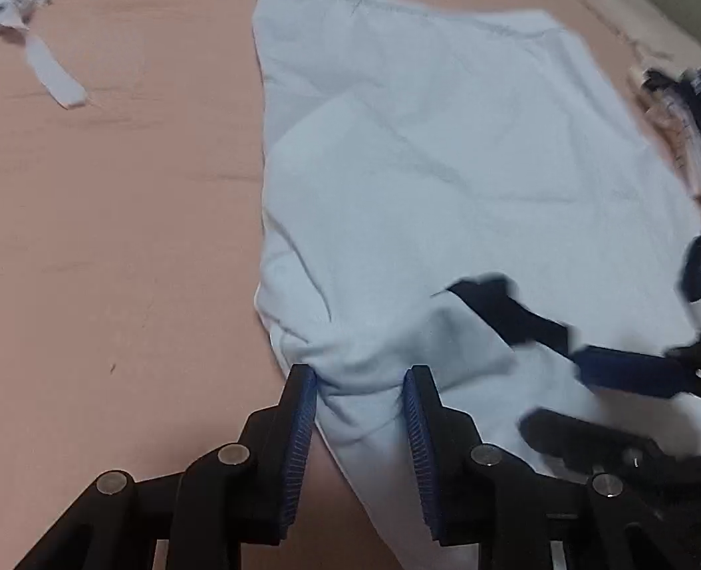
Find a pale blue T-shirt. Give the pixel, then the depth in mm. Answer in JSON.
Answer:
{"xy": [453, 161], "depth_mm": 214}

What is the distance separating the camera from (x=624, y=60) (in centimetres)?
49.2

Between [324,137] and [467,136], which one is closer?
[324,137]

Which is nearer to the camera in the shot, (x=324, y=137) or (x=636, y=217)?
(x=324, y=137)

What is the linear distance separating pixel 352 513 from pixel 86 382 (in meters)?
0.101

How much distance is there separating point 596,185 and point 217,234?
25.4 centimetres

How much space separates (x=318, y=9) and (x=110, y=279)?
0.828ft

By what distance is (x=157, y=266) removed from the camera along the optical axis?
144 mm

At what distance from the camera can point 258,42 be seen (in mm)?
223

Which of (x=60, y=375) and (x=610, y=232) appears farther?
(x=610, y=232)

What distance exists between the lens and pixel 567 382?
6.03 inches

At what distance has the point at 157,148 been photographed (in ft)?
0.550

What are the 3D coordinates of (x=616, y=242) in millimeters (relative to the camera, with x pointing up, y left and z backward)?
(27, -176, -230)

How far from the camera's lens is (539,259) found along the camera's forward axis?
0.201 m

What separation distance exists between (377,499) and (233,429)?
5.3cm

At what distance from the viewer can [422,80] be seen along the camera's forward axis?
247 millimetres

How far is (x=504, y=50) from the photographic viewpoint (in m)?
0.313

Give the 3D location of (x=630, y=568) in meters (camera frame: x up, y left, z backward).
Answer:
(-0.046, -0.044, -0.042)

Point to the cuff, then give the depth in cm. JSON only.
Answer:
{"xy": [506, 311], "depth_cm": 15.3}
